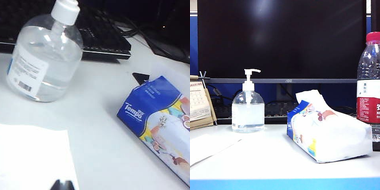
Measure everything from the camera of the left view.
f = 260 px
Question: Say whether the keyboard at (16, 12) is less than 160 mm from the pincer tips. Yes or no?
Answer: no

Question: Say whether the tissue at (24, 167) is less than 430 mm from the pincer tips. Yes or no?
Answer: yes

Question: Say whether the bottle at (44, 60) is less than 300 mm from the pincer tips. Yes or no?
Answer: yes

